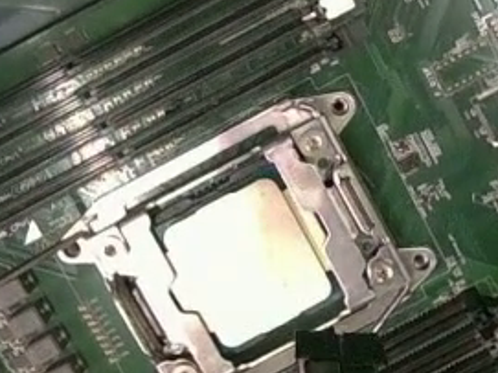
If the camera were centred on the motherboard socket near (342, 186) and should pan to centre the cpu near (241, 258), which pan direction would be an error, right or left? Right.
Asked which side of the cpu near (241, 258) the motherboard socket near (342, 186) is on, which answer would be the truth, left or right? Right.
